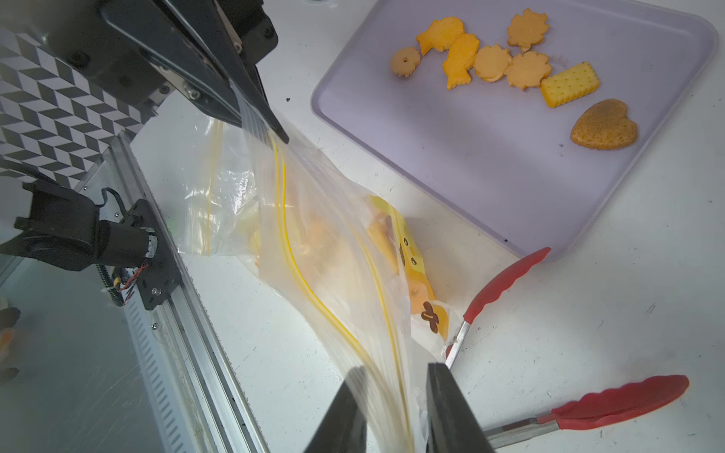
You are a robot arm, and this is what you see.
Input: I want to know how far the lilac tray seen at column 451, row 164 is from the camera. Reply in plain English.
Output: Its depth is about 29.2 cm.
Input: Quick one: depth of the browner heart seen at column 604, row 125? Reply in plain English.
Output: Roughly 24.0 cm.
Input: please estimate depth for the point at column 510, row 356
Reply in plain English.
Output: 23.2 cm, roughly.
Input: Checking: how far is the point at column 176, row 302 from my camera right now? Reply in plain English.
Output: It's 38.4 cm away.
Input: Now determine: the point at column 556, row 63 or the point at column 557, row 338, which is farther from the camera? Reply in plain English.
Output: The point at column 556, row 63 lies farther out.
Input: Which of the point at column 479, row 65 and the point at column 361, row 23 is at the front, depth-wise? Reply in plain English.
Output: The point at column 479, row 65 is closer.
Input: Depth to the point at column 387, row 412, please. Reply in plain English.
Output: Roughly 8.0 cm from the viewpoint.
